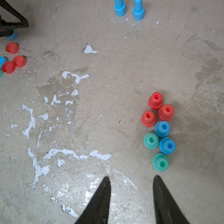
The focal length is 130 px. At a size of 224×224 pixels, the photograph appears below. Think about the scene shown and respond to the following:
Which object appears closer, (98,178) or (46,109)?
(98,178)

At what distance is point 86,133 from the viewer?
250 mm

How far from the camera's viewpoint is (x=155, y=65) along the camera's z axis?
0.815 feet

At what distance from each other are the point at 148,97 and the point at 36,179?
0.250 meters

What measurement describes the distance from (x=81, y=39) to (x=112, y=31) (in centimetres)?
7.4

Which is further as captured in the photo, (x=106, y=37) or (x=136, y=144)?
(x=106, y=37)

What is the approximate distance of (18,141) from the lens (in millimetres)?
280

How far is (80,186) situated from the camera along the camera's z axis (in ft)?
0.756

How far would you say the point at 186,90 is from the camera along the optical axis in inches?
8.75

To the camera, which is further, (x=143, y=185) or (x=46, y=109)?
(x=46, y=109)

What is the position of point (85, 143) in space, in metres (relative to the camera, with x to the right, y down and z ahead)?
(-0.046, 0.055, 0.246)

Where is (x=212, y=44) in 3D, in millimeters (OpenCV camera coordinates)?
(207, -128, 230)

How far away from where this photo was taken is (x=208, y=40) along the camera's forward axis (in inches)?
9.22

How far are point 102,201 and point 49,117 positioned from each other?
9.41 inches

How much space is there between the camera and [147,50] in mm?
260

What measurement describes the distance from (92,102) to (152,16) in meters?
0.229

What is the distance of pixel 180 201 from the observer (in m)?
0.186
